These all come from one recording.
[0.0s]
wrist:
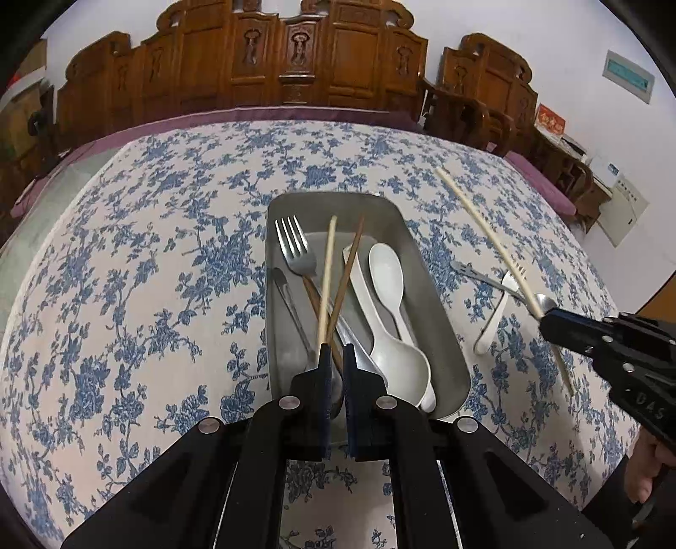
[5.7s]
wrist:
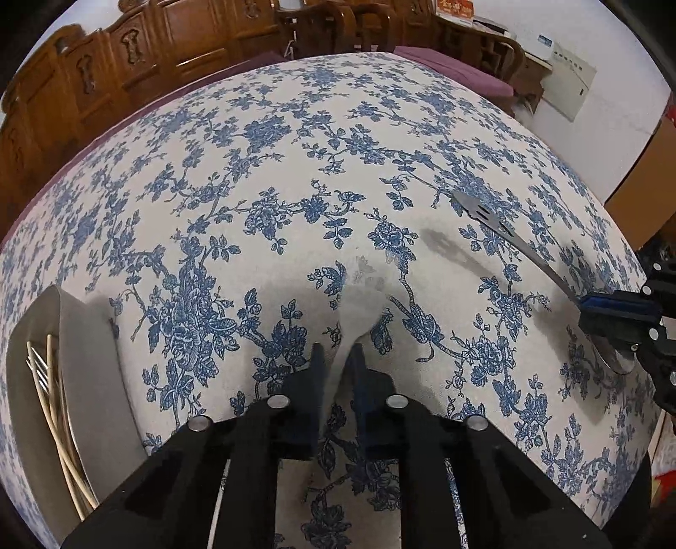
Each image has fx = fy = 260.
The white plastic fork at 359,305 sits 5.5 inches from the camera.
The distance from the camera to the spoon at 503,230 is 4.1 inches.
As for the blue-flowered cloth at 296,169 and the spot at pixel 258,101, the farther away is the spot at pixel 258,101.
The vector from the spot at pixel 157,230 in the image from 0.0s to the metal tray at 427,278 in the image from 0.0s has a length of 11.7 inches.
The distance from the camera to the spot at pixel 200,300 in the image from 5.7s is 5.7 inches.
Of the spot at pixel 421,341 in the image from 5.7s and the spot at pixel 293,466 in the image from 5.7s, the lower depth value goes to the spot at pixel 293,466 in the image from 5.7s.
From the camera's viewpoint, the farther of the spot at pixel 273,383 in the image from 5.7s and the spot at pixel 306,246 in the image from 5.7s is the spot at pixel 306,246 in the image from 5.7s.
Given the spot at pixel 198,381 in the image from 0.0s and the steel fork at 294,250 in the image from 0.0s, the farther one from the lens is the steel fork at 294,250 in the image from 0.0s.
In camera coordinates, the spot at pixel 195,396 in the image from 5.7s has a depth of 4.7 inches.
